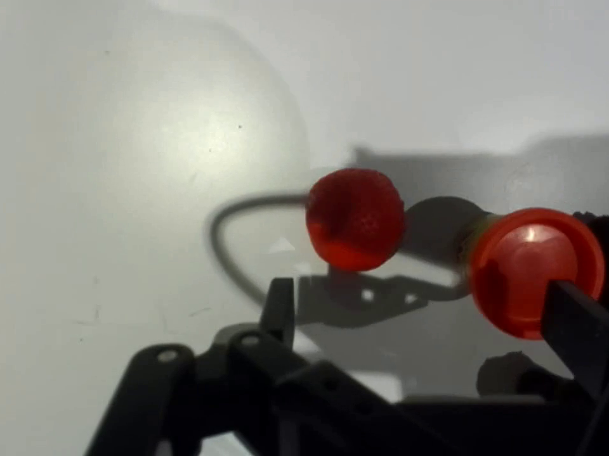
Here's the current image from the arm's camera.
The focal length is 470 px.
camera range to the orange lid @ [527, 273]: 17.1 centimetres
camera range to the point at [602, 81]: 21.4 centimetres
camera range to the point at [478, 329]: 23.4 centimetres
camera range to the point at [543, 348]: 23.3 centimetres
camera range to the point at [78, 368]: 24.5 centimetres
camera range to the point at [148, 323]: 24.1 centimetres
